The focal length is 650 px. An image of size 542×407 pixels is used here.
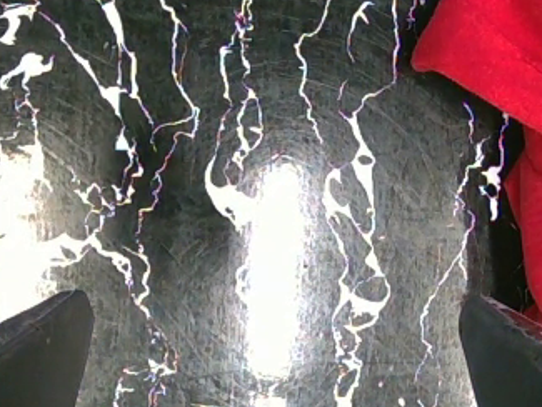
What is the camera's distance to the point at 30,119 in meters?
0.272

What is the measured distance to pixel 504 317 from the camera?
127mm

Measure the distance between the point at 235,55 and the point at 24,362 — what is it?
0.655 feet

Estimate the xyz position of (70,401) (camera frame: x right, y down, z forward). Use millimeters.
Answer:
(-42, 42, 136)

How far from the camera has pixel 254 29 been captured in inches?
11.28

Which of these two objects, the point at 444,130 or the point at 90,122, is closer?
the point at 90,122

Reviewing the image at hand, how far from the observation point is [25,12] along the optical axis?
0.268 meters

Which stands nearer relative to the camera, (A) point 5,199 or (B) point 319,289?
(A) point 5,199

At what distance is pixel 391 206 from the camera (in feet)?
1.002

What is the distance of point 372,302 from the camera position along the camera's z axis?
12.13 inches

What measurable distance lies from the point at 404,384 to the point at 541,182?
0.381 ft

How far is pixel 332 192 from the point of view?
300mm

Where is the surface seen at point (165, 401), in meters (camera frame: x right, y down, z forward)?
(-0.048, 0.090, 0.293)

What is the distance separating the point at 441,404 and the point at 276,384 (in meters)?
0.086

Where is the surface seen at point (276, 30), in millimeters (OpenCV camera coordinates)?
(2, -75, 288)

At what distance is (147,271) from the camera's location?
287mm

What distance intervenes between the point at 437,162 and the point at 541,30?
0.073 m

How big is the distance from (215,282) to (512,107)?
0.491ft

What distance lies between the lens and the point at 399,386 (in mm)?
315

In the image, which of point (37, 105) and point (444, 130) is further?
point (444, 130)

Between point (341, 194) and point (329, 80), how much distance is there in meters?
0.052
